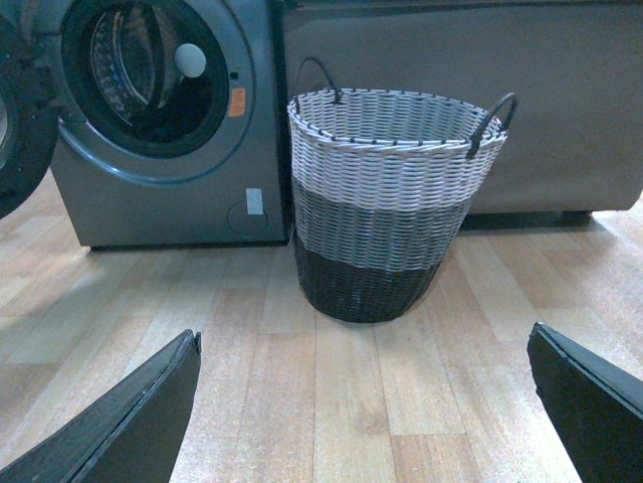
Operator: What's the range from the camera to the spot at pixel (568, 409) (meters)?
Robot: Looks like 0.083 meters.
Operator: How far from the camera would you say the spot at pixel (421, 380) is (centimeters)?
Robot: I'd estimate 73.1 centimeters.
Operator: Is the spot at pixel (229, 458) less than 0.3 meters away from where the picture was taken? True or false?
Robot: false
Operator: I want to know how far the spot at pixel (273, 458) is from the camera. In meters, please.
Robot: 0.601 meters.
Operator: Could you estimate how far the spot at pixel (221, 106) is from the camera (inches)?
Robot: Roughly 35.0 inches from the viewpoint.
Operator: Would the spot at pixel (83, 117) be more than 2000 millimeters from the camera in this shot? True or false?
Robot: false
